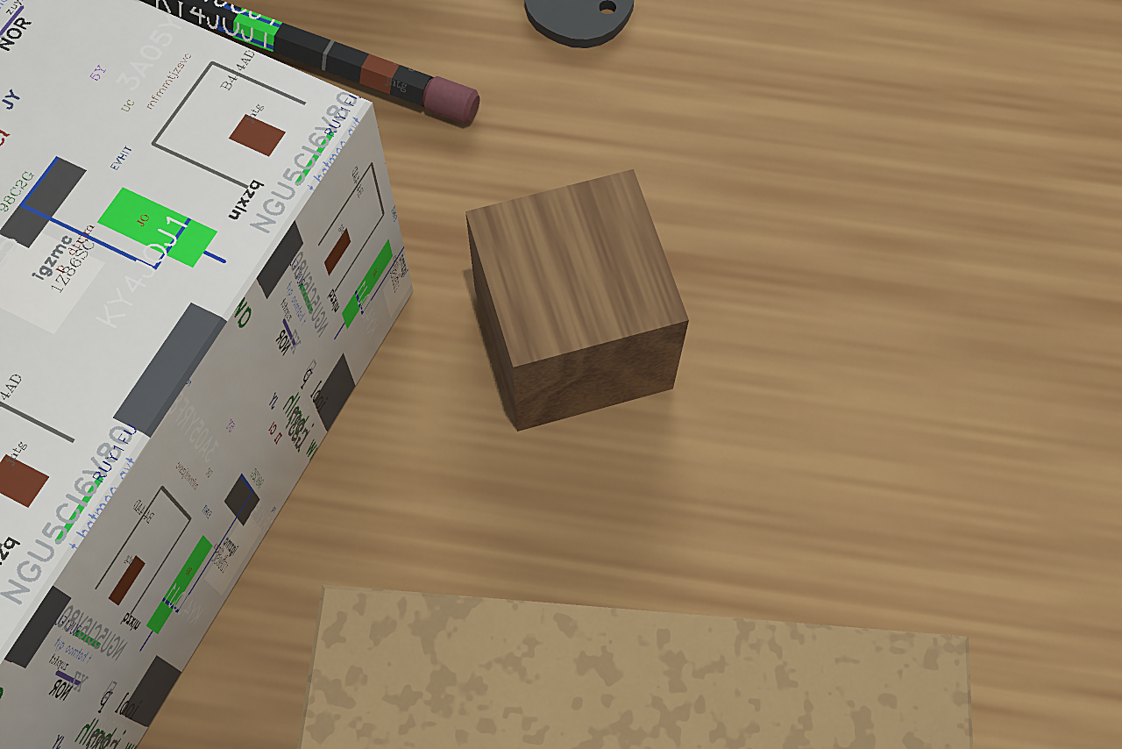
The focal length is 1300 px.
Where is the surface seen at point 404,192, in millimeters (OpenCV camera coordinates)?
(-34, -40, 285)

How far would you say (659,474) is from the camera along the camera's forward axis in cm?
26.0

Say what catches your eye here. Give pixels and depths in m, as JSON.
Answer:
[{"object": "cube", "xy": [577, 298], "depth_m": 0.238}]

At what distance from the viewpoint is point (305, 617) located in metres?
0.249

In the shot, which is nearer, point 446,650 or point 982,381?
point 446,650

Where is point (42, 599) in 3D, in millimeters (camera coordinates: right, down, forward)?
(-72, 31, 180)

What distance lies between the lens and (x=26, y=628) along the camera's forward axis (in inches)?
7.04

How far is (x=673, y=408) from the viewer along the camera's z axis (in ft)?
0.872

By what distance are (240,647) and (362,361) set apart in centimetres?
6.1

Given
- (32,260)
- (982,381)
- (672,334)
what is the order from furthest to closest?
(982,381) → (672,334) → (32,260)

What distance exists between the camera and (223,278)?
19.8 centimetres

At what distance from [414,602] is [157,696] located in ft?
0.191

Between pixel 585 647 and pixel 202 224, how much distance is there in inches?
3.57

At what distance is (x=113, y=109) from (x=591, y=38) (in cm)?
12.3

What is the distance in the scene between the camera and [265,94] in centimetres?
21.1

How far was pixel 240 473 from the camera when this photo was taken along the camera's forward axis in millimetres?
228

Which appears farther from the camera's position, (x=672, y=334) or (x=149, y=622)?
(x=672, y=334)

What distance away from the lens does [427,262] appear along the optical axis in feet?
0.913
